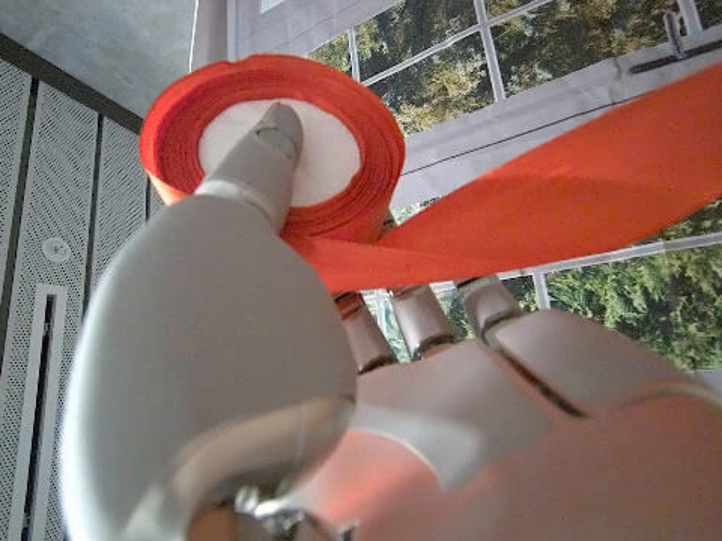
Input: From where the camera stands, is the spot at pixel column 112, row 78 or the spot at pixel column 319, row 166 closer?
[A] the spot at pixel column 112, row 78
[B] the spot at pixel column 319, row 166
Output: B
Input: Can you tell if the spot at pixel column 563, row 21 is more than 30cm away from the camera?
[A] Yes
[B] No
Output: A
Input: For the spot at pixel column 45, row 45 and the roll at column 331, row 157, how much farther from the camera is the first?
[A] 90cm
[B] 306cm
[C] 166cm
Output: A
